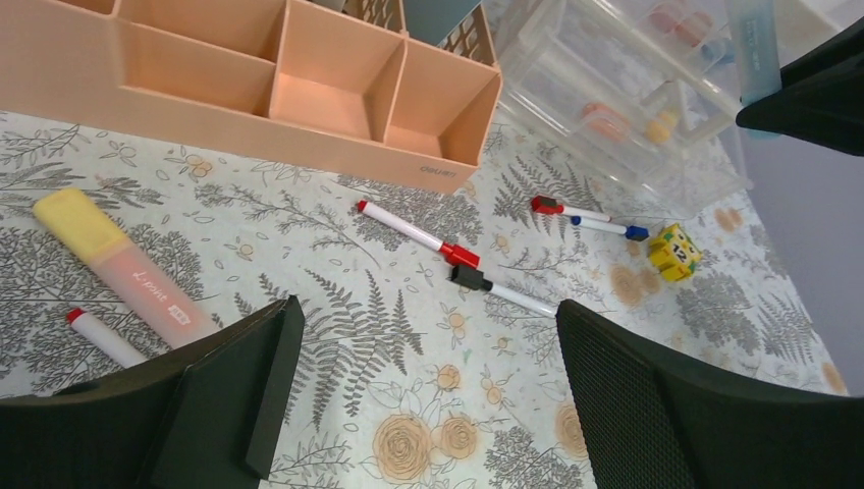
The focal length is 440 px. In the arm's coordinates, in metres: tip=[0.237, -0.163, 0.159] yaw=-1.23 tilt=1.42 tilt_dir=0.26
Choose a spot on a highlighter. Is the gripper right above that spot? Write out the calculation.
Highlighter: at (67, 211)
Spot straight below the gripper: (314, 389)
Offset right in the picture ≈ -0.144 m
Offset up in the picture ≈ 0.072 m
Picture right, in the arm's axes = (cos(yaw), sin(yaw)) = (cos(-1.23), sin(-1.23)) = (0.334, -0.942)
Picture up, in the arm's axes = (-sin(yaw), cos(yaw)) = (0.942, 0.334)
Move = offset right × picture right + offset up × picture up = -0.144 × (0.334, -0.942) + 0.072 × (0.942, 0.334) = (0.020, 0.160) m
New position = tip + move = (0.237, -0.163) + (0.020, 0.160) = (0.257, -0.003) m
Length of the move = √(0.020² + 0.160²) = 0.161 m
Lined up (within 0.02 m)? 0.161 ≥ 0.02, so no
